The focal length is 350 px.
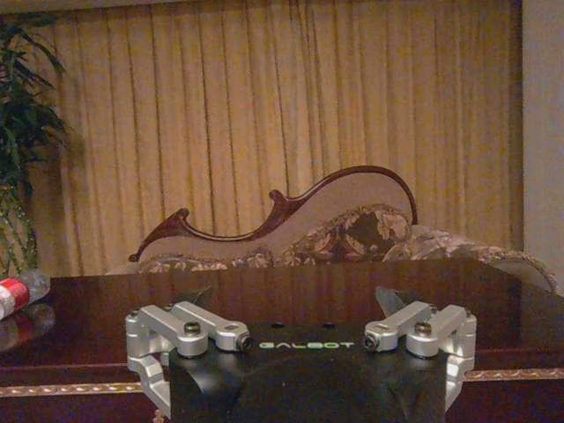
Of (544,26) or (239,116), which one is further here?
(239,116)

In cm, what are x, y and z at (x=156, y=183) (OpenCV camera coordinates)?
(-90.9, -22.3, 257.2)

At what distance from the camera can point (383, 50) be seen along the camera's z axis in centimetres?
245.4

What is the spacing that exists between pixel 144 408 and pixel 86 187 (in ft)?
8.26

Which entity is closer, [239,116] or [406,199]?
[406,199]

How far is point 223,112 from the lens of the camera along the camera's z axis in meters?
2.50

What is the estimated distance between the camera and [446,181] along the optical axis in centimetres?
252.6

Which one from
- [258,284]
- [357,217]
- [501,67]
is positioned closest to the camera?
[258,284]

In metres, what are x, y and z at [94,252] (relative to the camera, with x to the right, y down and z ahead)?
(-1.396, 0.297, 2.607)

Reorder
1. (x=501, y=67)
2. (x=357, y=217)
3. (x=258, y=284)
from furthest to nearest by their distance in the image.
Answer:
(x=501, y=67) > (x=357, y=217) > (x=258, y=284)

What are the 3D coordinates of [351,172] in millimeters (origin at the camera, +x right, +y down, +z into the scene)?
(425, -240, 2006)

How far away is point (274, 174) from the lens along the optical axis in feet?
8.24

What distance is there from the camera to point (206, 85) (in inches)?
98.04

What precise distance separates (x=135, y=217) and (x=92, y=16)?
1.49 m

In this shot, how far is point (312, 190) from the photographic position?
6.674ft

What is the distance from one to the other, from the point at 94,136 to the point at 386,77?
2.18 metres

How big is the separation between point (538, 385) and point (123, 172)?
2649 mm

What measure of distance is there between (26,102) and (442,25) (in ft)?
8.97

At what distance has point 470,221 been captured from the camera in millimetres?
2519

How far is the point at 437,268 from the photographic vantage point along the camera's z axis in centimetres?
78.1

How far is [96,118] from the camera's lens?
252.8 centimetres

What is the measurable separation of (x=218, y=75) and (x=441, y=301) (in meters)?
2.33
